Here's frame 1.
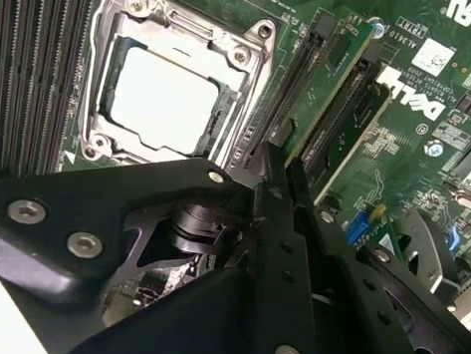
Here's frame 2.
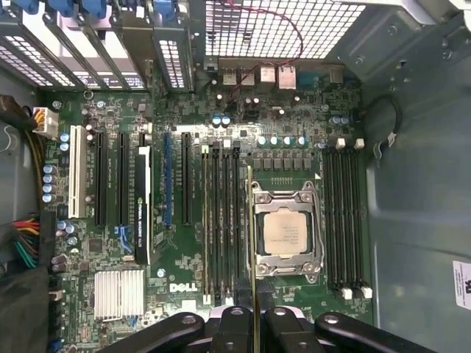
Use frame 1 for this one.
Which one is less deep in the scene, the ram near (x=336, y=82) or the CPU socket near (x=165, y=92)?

the ram

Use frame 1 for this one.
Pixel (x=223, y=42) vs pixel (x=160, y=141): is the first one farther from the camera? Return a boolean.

false

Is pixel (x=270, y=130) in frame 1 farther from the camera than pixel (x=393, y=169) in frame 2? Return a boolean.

false

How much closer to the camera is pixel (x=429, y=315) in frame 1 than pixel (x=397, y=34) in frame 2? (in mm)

98 mm

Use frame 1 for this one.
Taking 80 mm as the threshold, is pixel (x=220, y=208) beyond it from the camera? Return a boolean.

true

